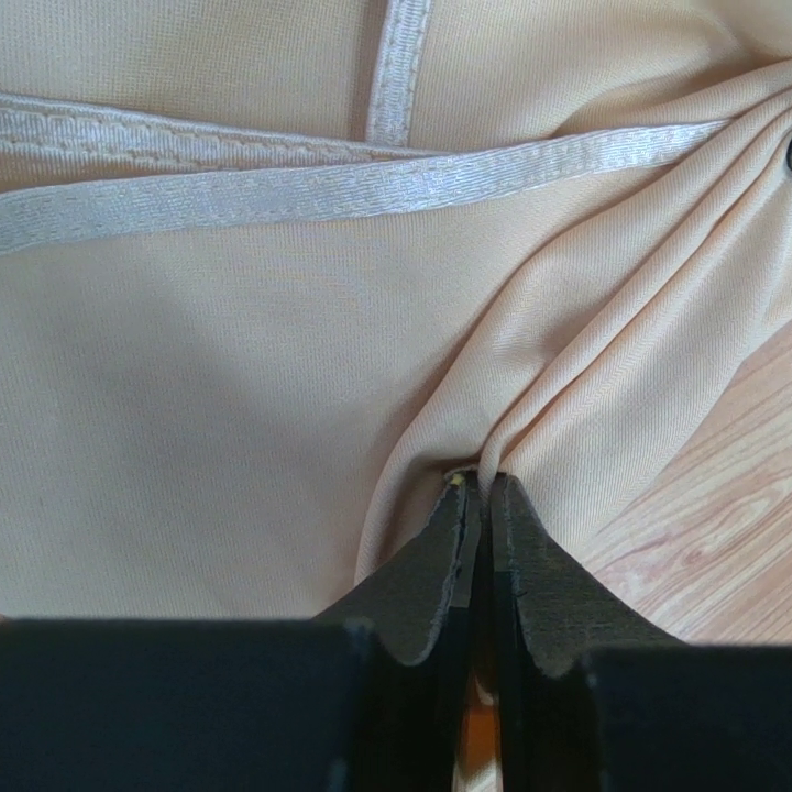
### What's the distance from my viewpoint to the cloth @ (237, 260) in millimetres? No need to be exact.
approx. 123 mm

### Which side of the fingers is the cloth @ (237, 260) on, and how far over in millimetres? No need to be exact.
left: 43 mm

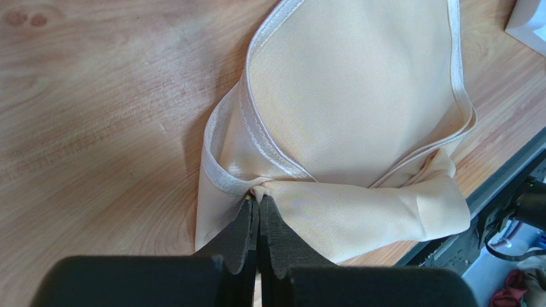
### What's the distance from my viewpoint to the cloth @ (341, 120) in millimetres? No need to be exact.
approx. 172 mm

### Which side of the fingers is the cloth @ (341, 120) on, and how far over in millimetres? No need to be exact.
right: 48 mm

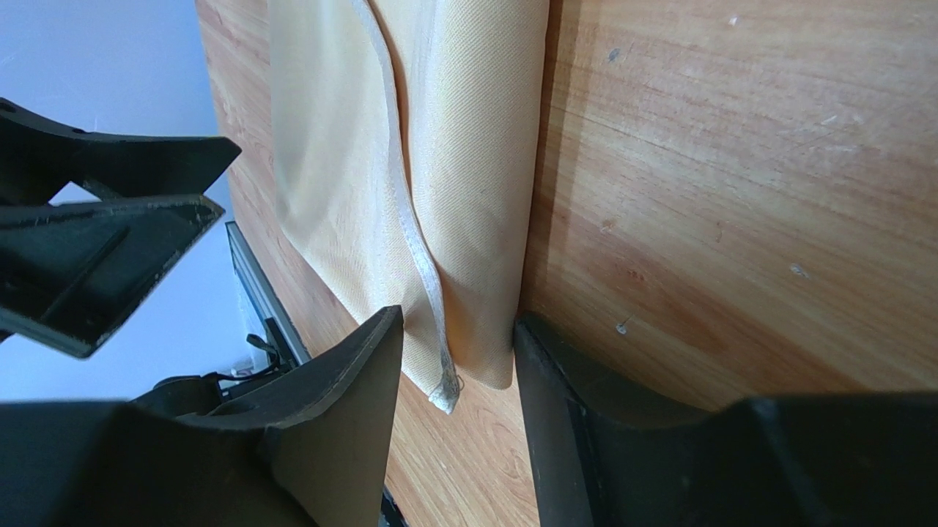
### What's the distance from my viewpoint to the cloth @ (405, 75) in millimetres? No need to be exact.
approx. 158 mm

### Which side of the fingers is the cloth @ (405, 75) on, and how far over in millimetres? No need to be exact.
left: 19 mm

